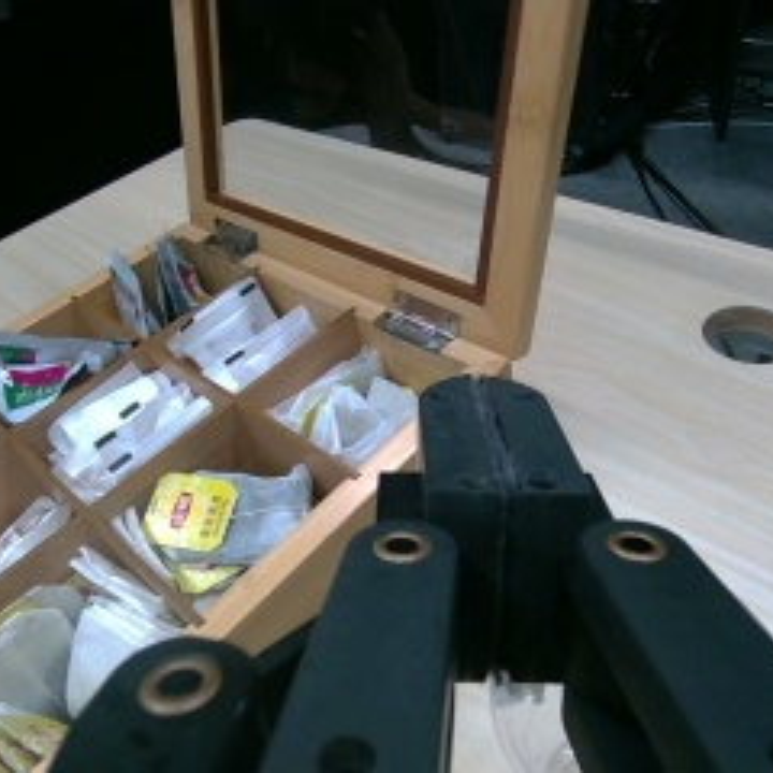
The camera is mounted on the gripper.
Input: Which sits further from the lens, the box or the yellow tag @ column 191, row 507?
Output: The box
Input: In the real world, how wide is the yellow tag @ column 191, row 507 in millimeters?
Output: ~31 mm
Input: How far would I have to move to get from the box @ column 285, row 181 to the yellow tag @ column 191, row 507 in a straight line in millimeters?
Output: ~175 mm
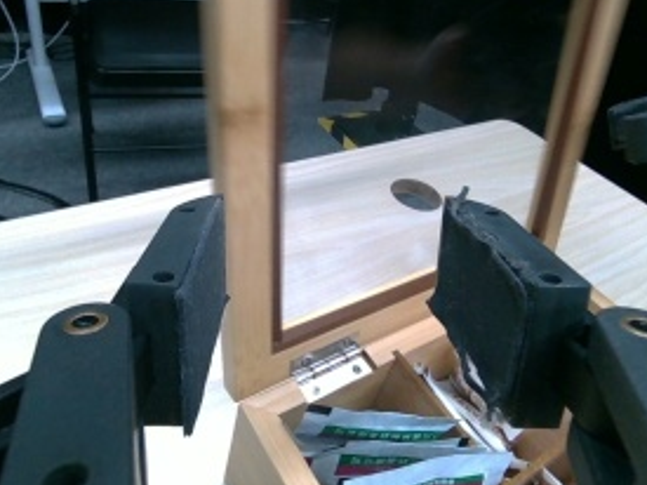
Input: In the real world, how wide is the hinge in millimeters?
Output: ~19 mm
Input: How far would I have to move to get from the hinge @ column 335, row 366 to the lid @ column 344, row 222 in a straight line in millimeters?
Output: ~67 mm
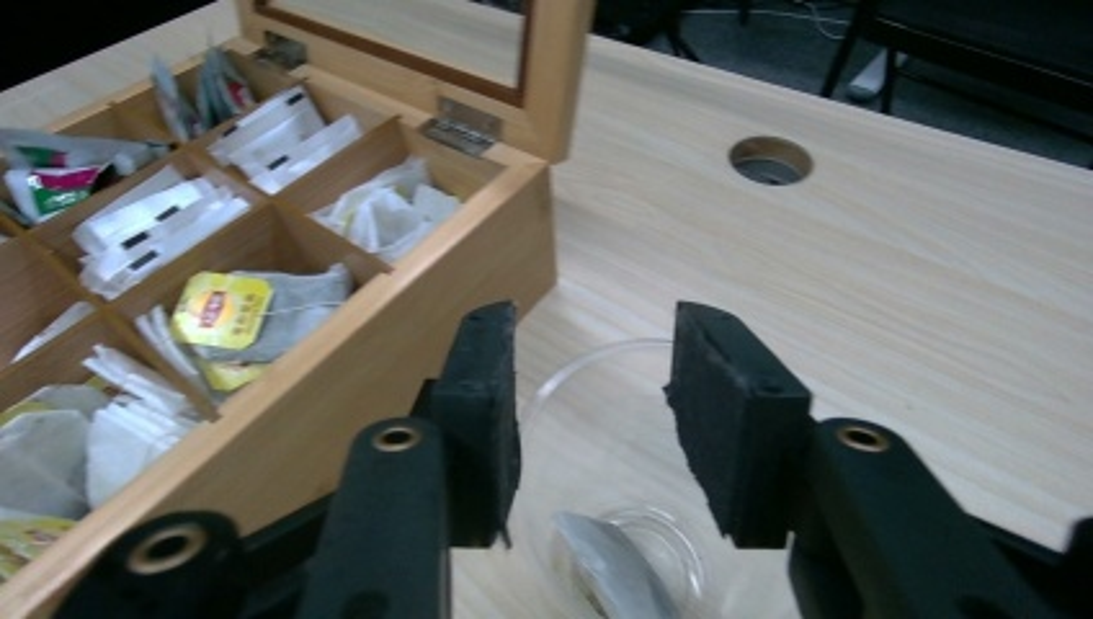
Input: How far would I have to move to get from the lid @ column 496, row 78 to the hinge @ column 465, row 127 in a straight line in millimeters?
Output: ~25 mm
